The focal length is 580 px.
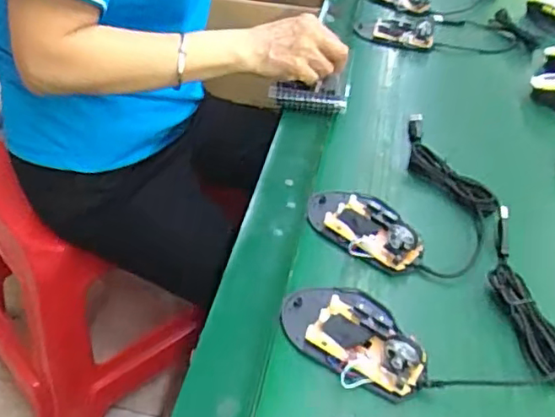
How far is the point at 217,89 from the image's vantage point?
38.11 inches

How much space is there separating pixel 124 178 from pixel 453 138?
16.65 inches

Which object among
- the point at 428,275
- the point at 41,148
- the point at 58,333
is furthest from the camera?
the point at 58,333

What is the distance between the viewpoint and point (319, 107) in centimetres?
62.0

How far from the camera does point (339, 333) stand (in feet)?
1.377

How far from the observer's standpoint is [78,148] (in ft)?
2.384

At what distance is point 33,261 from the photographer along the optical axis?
0.832 metres

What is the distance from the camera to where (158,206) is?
828 mm

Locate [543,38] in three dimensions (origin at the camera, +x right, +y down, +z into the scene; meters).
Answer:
(0.371, -0.237, 0.812)

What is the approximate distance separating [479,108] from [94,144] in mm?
479

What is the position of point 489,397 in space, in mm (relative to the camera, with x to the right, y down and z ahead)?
(136, 121, 374)

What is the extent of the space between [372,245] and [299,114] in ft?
0.660

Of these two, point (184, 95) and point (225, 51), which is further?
point (184, 95)

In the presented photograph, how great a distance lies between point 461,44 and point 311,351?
1.832ft

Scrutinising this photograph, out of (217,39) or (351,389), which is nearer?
(351,389)

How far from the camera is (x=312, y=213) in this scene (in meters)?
0.512

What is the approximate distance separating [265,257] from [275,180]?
0.326 ft

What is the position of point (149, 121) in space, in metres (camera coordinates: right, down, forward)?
(-0.165, -0.112, 0.755)

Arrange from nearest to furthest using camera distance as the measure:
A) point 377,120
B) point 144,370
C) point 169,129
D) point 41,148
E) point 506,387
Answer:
point 506,387, point 377,120, point 41,148, point 169,129, point 144,370

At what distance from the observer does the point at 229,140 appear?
0.986 m

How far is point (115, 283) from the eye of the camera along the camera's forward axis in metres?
1.115

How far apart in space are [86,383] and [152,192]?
0.368 metres

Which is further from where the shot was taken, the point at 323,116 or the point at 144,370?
the point at 144,370
